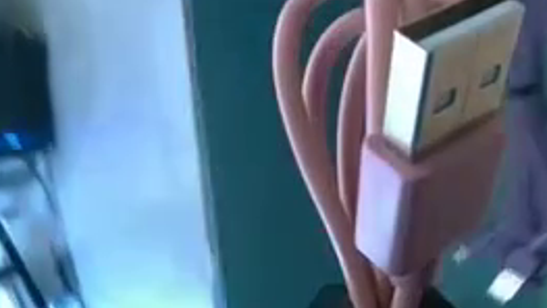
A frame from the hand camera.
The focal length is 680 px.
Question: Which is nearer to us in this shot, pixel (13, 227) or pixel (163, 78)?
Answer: pixel (163, 78)

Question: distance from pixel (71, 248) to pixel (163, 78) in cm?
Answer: 123 centimetres

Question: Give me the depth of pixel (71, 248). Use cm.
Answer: 305 centimetres

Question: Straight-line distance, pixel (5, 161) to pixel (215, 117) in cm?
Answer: 276 centimetres

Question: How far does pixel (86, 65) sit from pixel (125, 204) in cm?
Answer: 53 centimetres

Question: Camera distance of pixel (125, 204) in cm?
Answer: 257 centimetres

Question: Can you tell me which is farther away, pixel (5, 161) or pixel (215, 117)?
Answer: pixel (5, 161)

